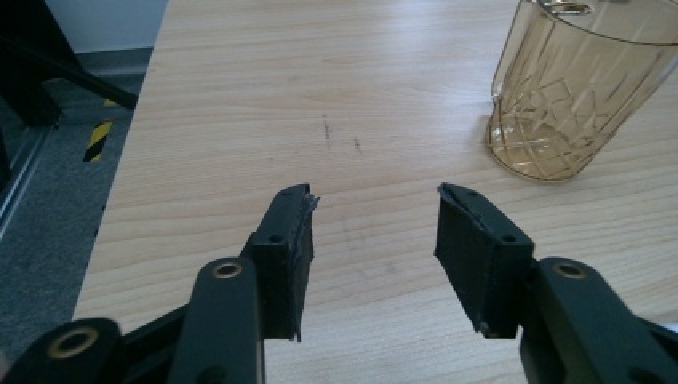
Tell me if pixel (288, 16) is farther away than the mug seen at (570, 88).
yes
